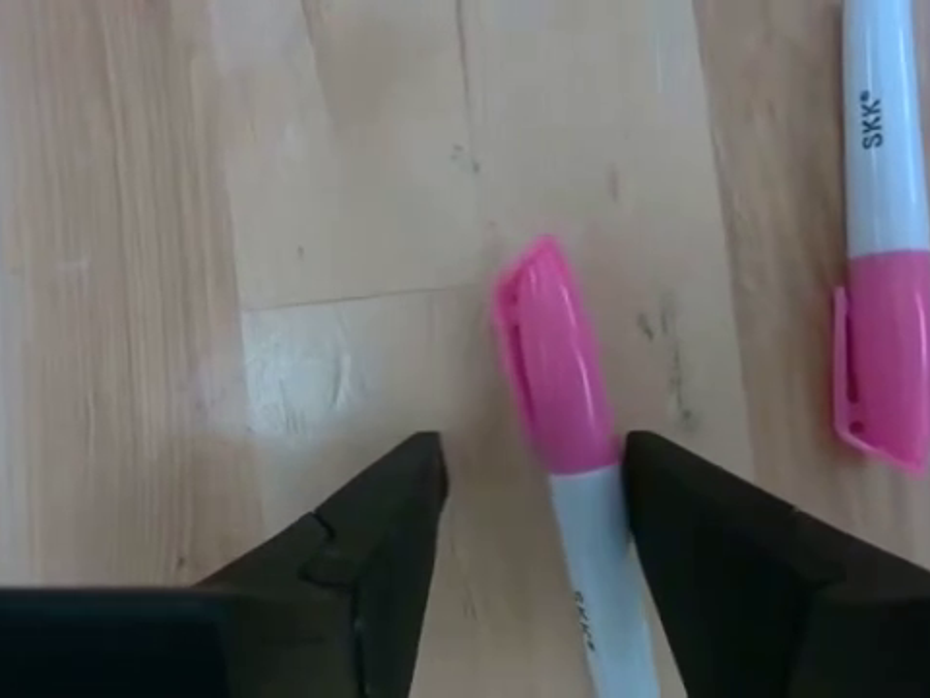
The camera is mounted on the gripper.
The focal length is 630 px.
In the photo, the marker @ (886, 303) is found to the right of the gripper.
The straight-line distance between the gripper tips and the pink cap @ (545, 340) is 1.1 inches.
